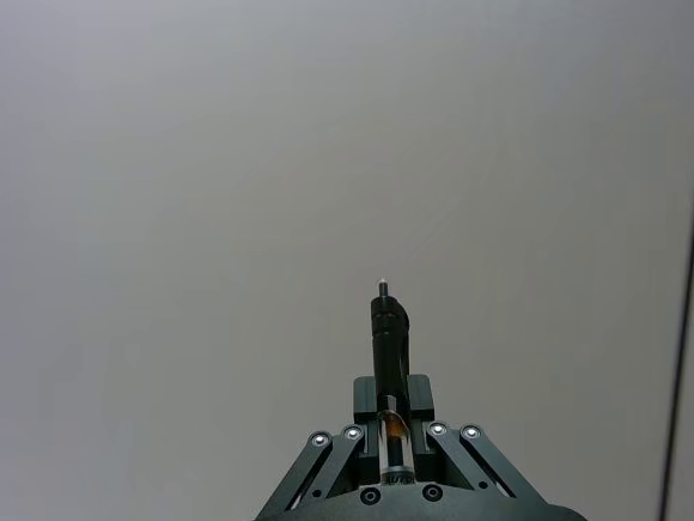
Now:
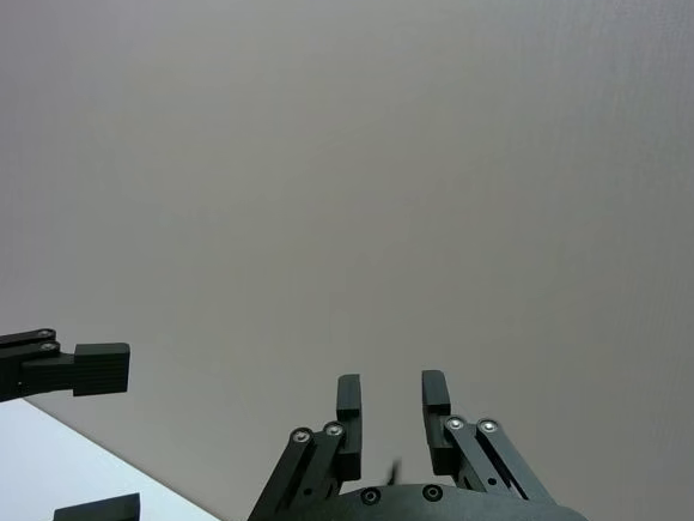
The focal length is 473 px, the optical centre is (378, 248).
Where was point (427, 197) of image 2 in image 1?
[250, 295]
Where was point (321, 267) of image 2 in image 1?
[168, 356]
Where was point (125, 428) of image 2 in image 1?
out of view
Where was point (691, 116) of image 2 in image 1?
[431, 239]
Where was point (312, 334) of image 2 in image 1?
[164, 416]
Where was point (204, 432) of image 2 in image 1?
[69, 514]
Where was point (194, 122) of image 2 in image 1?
[45, 221]
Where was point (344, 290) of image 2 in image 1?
[188, 376]
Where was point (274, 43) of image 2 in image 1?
[115, 153]
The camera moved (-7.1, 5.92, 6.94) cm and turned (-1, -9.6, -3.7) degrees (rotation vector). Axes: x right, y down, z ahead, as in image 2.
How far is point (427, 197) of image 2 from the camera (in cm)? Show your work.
Match in image 1: (250, 295)
Lens distortion: small
Corrected for the turn = (250, 295) rotated by (1, 9.6, 3.7) degrees = (330, 280)
Disparity in x = 330 - 427 = -97 px
Pixels from centre = 330 - 378 = -48 px
Depth = (focal length * move right - pixels from centre * move ahead) / disparity = (473 * (-7.1) - (-48) * 6.94) / (-97) = (-3358.3 - (-333.12)) / (-97) = -3025.18 / (-97) = 31.2 cm
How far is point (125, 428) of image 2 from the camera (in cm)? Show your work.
Match in image 1: out of view, so can't triangulate
Depth by eye ~ 44.6 cm
